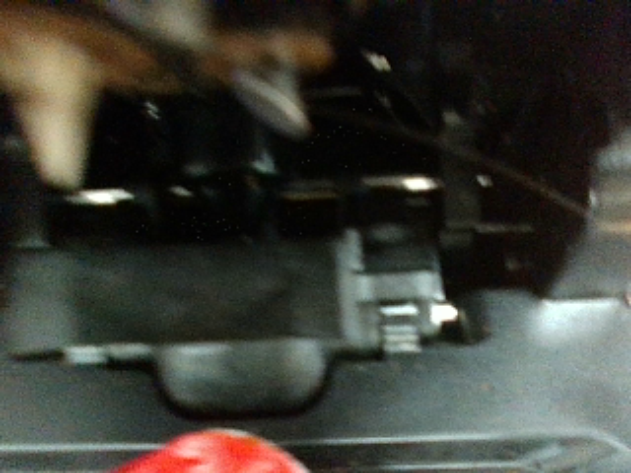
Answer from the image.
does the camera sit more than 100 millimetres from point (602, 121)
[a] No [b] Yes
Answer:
a
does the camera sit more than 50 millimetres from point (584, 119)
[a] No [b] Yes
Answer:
b
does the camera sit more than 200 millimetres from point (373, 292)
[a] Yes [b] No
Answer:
b
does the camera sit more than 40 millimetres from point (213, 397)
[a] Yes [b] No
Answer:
a
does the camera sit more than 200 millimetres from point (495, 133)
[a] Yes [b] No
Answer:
b
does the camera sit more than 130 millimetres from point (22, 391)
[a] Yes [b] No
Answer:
b
